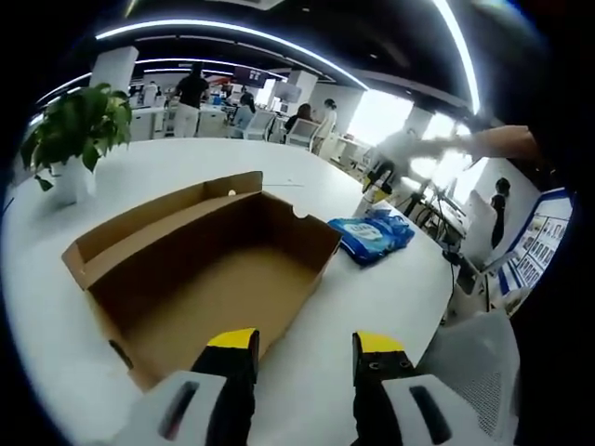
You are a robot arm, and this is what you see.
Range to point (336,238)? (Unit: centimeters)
Estimated at 28.5 cm.

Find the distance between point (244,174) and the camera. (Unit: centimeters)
It's about 32.2 cm away.

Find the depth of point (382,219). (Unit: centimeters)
It's roughly 51.9 cm from the lens.

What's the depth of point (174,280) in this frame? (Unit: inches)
Somewhere near 8.1 in.

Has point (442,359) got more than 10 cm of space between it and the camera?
yes

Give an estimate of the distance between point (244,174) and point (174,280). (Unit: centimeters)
I get 21.4 cm.

